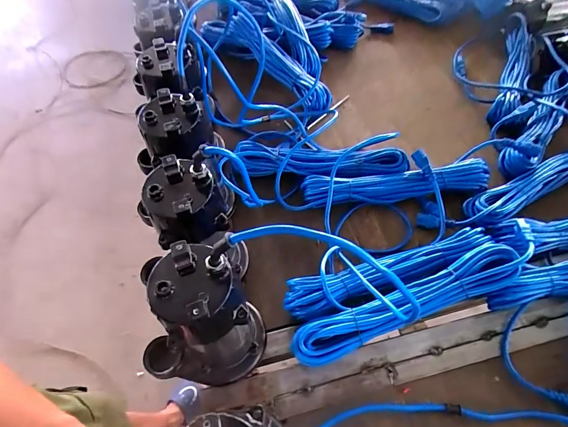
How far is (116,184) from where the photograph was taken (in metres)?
1.812

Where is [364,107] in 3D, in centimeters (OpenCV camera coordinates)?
(20.6, -27.2, 87.8)

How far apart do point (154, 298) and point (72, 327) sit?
129.1 cm

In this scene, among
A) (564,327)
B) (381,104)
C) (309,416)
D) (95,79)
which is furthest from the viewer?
(95,79)

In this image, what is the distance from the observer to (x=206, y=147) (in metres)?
0.361

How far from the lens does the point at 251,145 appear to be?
708 mm

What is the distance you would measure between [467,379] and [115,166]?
1.824 m

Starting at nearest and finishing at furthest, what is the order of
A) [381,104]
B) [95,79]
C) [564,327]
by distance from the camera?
1. [564,327]
2. [381,104]
3. [95,79]

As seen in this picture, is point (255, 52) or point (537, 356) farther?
point (255, 52)

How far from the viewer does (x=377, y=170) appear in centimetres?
67.3

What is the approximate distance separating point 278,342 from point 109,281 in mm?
1225

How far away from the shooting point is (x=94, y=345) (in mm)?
1302

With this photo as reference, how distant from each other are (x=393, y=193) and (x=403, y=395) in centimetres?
34.1

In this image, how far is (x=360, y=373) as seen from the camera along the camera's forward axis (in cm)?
50.6

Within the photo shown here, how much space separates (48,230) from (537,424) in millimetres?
1949

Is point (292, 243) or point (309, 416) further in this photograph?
point (292, 243)

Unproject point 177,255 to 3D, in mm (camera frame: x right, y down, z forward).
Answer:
(-109, 43, 350)

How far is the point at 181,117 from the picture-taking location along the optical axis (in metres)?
0.468

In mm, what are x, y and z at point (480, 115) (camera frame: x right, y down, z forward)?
(482, -239, 840)

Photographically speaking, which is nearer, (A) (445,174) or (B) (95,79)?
(A) (445,174)

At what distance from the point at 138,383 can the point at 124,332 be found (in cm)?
20.1

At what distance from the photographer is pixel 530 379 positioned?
0.501 m

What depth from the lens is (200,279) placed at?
35.3cm
